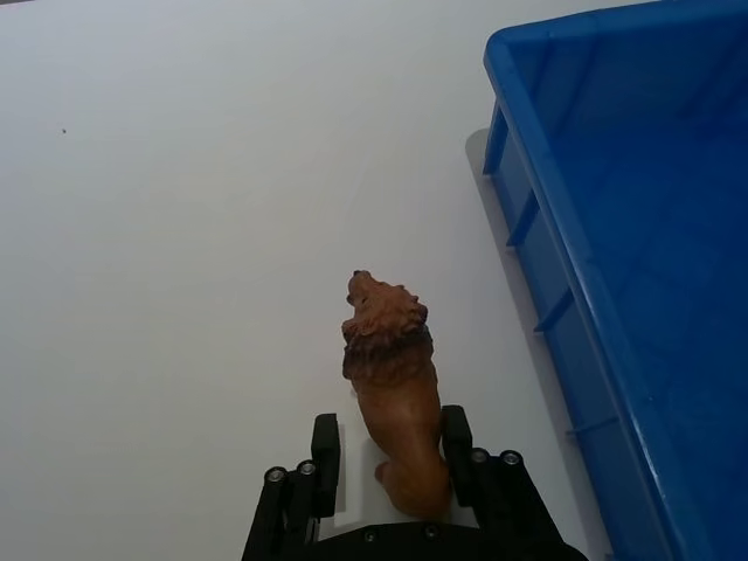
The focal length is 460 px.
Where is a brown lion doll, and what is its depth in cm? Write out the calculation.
Location: (388, 365)
Opposite edges: (378, 281), (407, 513)
Span in pixels = sqrt((407 - 378)**2 + (513 - 281)**2) = 234 px
True span ~ 8.0 cm
Distance from the camera = focal length * true span / span in pixels = 460 * 8.0 / 234 = 15.7 cm
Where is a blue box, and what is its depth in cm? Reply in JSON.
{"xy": [616, 151], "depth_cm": 24.4}
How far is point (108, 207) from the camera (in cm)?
23.9
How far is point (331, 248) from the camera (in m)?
0.227
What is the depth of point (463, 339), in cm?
20.7
